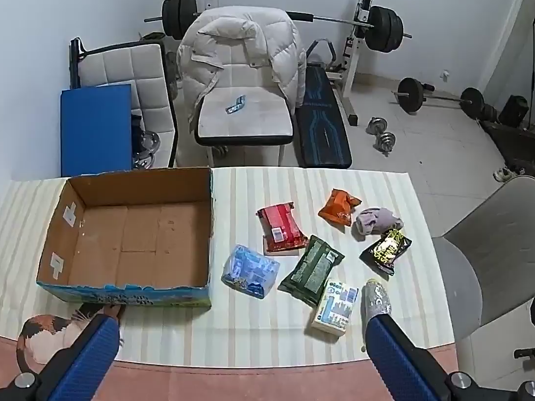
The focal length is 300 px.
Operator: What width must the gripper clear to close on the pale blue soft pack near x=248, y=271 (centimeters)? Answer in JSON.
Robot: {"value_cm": 10.4}
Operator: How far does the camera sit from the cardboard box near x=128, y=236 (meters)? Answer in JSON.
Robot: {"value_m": 0.648}
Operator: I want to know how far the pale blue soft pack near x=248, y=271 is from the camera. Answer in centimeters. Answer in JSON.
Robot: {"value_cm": 58.1}
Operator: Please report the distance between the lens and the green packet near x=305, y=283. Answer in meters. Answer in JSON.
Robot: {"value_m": 0.571}
